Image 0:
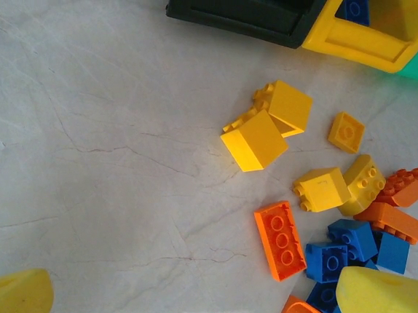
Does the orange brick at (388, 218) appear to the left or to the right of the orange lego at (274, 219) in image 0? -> right
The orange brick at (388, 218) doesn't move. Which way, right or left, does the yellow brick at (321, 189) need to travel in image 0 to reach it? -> right
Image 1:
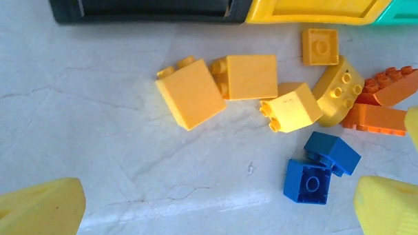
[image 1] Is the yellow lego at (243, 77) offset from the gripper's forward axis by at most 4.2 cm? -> yes
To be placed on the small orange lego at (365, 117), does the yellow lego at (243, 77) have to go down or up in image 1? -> down
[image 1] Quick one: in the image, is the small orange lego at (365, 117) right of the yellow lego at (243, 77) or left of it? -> right
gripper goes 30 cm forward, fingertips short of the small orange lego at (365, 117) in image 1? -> no
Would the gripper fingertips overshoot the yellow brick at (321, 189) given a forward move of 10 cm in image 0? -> no
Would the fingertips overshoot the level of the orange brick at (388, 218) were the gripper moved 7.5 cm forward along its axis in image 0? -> no
